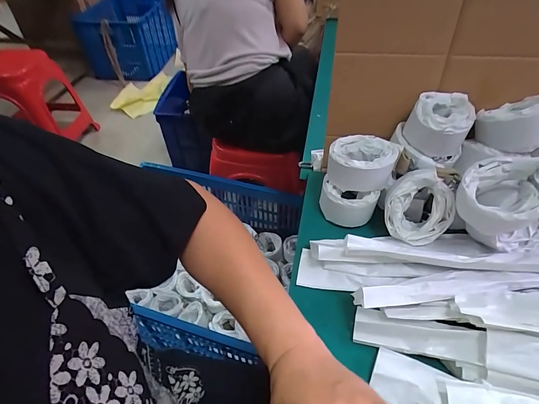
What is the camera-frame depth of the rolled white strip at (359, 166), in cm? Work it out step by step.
Opposite edges: (328, 159), (398, 159)
Real span across the view ≈ 10.6 cm
Span in the image = 398 − 328 = 70 px
Focal length ≈ 320 px
Distance = focal length × real span ÷ span in the image = 320 × 10.6 ÷ 70 = 48.5 cm
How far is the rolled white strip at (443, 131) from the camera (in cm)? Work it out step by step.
Opposite edges: (464, 93), (433, 160)
Real span across the view ≈ 10.6 cm
Span in the image = √((464 − 433)² + (160 − 93)²) = 74 px
Distance = focal length × real span ÷ span in the image = 320 × 10.6 ÷ 74 = 45.8 cm
